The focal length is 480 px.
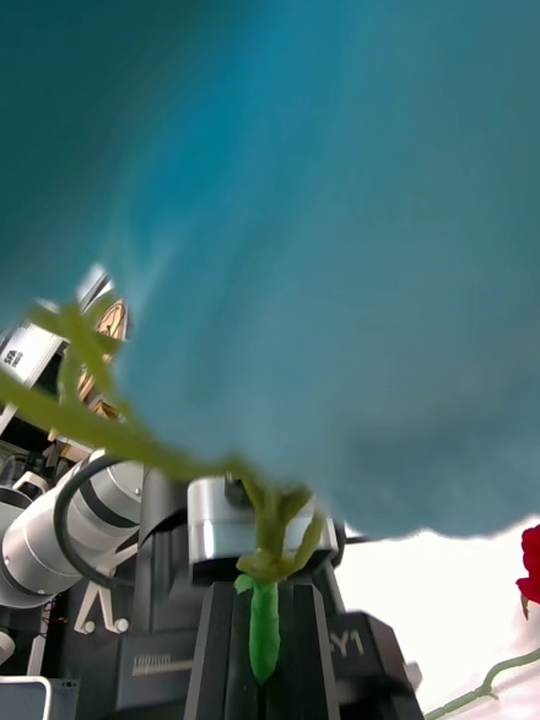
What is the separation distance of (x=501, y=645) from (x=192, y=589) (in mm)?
286

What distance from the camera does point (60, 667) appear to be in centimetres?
248.0

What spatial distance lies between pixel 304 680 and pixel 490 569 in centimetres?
35.2

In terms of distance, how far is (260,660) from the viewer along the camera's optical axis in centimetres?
9.1

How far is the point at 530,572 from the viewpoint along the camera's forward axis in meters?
0.301

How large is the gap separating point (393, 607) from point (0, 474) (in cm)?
331.8

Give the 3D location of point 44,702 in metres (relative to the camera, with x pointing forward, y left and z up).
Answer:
(2.117, 1.009, -1.536)

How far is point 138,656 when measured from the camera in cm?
15.9

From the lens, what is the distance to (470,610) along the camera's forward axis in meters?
0.377

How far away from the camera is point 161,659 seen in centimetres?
16.0

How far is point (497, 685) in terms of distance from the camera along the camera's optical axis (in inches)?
13.30

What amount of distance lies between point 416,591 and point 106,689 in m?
0.337

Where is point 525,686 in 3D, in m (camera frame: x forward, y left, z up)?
(0.325, -0.174, -0.222)

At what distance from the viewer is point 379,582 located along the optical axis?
17.89 inches

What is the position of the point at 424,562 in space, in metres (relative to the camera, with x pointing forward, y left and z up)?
(0.429, -0.138, -0.181)

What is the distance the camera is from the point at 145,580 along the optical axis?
0.192 m

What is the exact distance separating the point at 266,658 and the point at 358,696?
10.1cm
